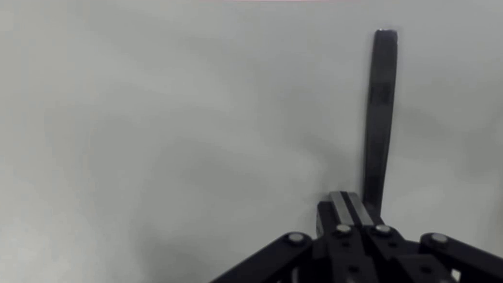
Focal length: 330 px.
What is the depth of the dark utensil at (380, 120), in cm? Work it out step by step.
True size ≈ 1.2 cm
Endpoints: (365, 119), (391, 122)
Size in pixels = sqrt((391 - 365)^2 + (122 - 119)^2) = 26 px
Depth = focal length * true size / size in pixels = 330 * 1.2 / 26 = 15.2 cm
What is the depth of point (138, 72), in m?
0.157
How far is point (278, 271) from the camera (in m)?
0.102
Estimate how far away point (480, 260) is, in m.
0.107
